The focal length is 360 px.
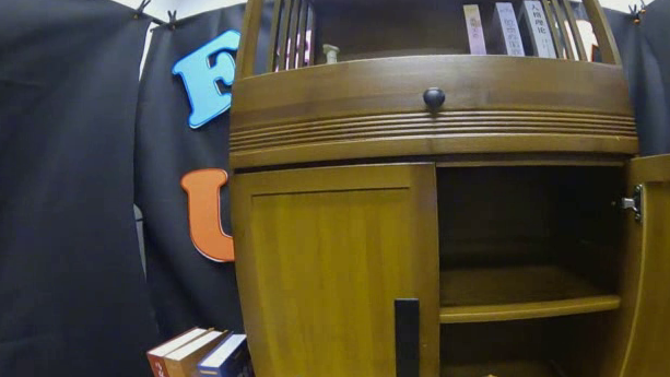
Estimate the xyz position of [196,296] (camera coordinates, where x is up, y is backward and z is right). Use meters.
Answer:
(-0.343, -0.936, -0.424)

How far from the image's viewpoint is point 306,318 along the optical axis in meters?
0.417

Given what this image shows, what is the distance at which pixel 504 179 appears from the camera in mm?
674

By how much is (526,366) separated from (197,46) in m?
1.367

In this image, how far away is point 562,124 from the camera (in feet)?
1.132

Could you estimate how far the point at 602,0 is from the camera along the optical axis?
791 mm

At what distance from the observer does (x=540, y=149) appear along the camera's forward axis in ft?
1.152

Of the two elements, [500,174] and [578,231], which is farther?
[500,174]

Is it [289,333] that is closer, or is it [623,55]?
[289,333]

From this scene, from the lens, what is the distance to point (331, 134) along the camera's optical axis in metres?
0.416

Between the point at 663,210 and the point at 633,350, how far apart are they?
21.2 centimetres

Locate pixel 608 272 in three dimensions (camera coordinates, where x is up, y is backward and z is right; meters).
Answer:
(-0.125, -0.370, 0.384)

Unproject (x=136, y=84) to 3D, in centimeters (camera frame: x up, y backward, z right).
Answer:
(38.7, -93.6, -63.7)

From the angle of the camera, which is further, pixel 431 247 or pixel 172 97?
pixel 172 97

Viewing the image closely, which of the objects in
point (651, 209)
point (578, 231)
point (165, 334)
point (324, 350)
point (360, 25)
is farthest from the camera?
point (165, 334)

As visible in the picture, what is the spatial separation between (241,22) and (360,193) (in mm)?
901

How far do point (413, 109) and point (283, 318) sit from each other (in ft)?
1.108

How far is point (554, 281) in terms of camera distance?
0.462 metres

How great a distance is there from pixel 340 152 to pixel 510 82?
0.744 ft

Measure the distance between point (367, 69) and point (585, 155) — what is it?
0.292 meters

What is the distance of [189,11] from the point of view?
103.1 cm

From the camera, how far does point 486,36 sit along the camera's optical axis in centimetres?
60.0

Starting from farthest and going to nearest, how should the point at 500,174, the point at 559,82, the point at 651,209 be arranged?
the point at 500,174 > the point at 559,82 > the point at 651,209
